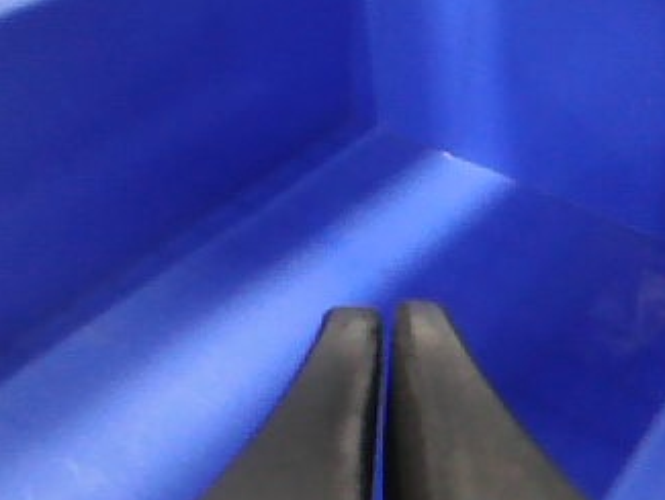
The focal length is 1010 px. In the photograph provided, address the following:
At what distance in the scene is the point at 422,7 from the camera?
0.598m

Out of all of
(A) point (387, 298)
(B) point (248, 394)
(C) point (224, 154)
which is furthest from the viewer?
(C) point (224, 154)

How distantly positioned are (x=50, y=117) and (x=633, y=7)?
0.987 ft

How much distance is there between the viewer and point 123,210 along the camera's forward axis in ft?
1.762

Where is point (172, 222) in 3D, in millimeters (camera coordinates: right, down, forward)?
(-89, -16, 570)

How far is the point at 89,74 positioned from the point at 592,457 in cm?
29.2

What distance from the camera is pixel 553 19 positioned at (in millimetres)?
547

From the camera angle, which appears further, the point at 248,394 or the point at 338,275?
the point at 338,275

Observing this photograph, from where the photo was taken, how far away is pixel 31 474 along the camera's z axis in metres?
0.452

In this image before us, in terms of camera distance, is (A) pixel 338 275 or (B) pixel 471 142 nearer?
(A) pixel 338 275

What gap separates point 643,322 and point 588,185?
0.331ft

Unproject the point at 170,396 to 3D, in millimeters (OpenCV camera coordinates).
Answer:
(-75, 67, 486)

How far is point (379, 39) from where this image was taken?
2.072ft

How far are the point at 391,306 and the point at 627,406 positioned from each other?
12.9 centimetres

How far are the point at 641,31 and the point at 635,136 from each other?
0.063m

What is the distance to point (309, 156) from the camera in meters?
0.641

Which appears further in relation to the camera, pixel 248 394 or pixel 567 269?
pixel 567 269

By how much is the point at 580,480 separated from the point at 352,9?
0.320 m

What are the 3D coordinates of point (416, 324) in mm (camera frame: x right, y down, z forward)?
(10, 9, 116)

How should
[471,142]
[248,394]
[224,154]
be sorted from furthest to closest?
[471,142] → [224,154] → [248,394]

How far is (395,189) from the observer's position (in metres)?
0.614

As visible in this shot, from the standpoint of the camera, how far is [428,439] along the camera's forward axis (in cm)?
9.3

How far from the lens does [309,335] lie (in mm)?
516
